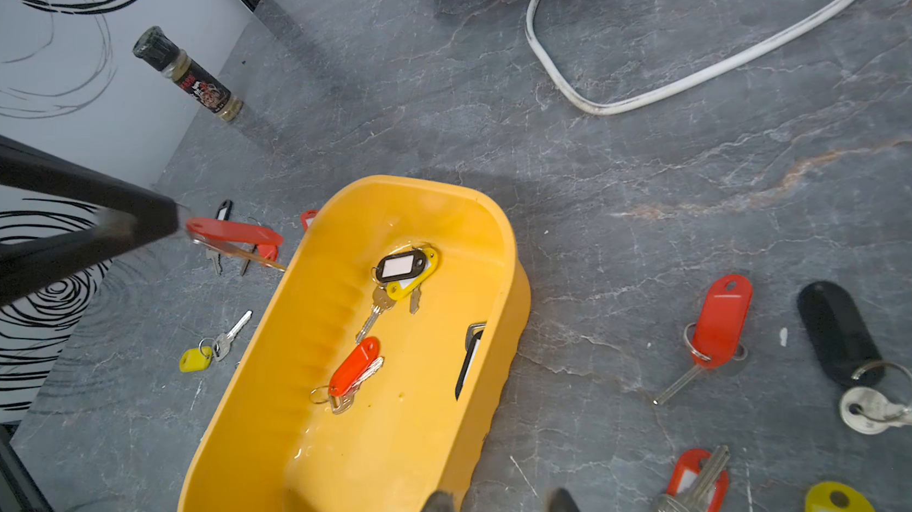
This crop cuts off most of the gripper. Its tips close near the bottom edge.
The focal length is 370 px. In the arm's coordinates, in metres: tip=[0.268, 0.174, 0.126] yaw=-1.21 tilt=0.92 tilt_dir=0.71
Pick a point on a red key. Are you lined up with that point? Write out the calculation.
Red key: at (355, 366)
Going straight down, the gripper lands at: (591, 473)
Error right in the picture ~ -0.170 m
Error up in the picture ~ 0.064 m
Picture right, in the arm's axes = (cos(yaw), sin(yaw)) = (cos(-1.21), sin(-1.21)) = (0.353, -0.936)
Picture up, in the arm's axes = (-sin(yaw), cos(yaw)) = (0.936, 0.353)
Move = error right * picture right + error up * picture up = -0.170 * (0.353, -0.936) + 0.064 * (0.936, 0.353) = (0.000, 0.182) m
New position = tip + move = (0.268, 0.174) + (0.000, 0.182) = (0.268, 0.356) m
Distance to move = sqrt(0.000**2 + 0.182**2) = 0.182 m
Lined up (within 0.02 m)? 0.182 >= 0.02, so no
